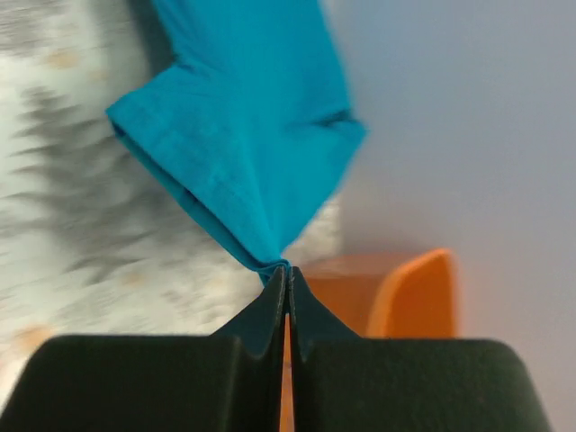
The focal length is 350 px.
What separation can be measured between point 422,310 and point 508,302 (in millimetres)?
120

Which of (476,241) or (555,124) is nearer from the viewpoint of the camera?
(555,124)

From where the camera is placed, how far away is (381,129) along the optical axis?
1.800 ft

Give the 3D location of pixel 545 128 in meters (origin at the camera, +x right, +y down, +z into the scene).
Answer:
(0.309, -0.110, 0.419)

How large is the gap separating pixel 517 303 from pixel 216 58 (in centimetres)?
47.0

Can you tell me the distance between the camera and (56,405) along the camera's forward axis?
30mm

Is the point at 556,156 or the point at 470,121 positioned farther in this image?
the point at 470,121

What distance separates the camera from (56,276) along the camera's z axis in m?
0.261

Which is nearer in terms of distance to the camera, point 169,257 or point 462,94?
point 169,257

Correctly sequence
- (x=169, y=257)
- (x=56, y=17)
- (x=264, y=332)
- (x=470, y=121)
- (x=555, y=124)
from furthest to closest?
(x=470, y=121)
(x=555, y=124)
(x=169, y=257)
(x=56, y=17)
(x=264, y=332)

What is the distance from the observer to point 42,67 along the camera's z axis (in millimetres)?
254

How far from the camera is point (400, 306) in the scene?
566 mm

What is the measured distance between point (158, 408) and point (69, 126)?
0.298 metres

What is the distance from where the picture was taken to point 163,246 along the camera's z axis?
0.329 m

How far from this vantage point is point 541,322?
17.64 inches

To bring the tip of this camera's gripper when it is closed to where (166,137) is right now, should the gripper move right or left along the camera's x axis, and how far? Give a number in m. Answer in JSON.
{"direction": "left", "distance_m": 0.071}

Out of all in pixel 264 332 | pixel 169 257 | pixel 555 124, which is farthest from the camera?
pixel 555 124

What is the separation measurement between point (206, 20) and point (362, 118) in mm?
348

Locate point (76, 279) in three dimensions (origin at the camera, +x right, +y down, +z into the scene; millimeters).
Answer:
(-164, 46, 272)

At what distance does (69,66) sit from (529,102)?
48.8 cm

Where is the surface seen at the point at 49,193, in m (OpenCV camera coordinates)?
(-0.176, -0.019, 0.258)

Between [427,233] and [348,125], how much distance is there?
199mm

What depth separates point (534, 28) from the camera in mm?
414

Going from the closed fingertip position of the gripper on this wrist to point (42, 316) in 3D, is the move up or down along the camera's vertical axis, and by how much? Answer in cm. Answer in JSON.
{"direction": "down", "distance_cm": 5.1}

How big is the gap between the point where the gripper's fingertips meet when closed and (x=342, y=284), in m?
0.225

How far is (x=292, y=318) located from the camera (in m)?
0.086

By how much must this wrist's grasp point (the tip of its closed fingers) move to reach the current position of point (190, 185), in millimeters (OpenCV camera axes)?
(-53, -38, 45)
